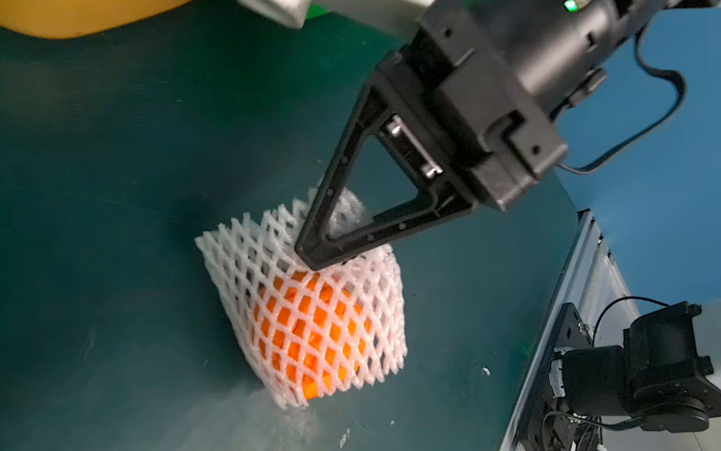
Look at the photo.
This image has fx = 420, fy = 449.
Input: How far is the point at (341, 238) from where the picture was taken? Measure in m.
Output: 0.183 m
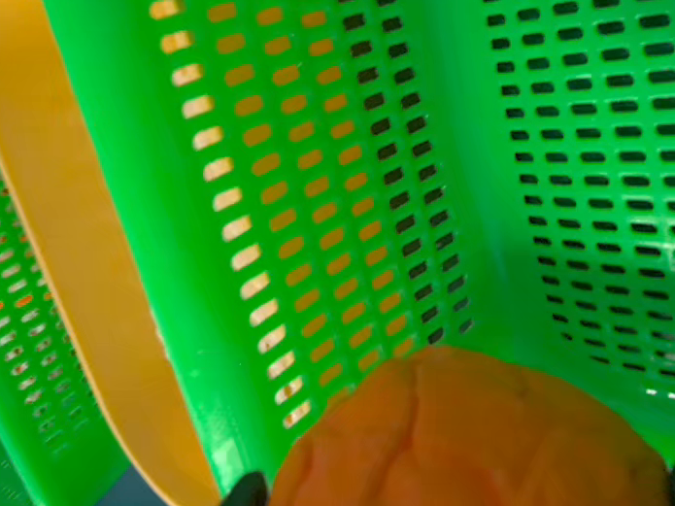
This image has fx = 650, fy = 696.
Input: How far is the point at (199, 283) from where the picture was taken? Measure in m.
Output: 0.176 m
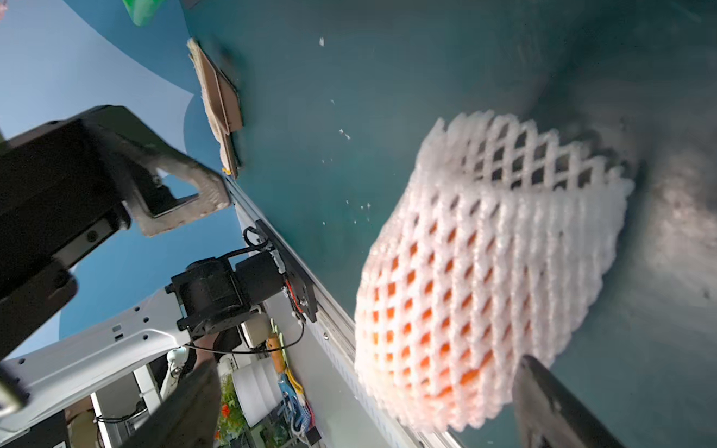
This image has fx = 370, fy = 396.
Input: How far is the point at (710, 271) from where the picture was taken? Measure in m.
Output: 0.107 m
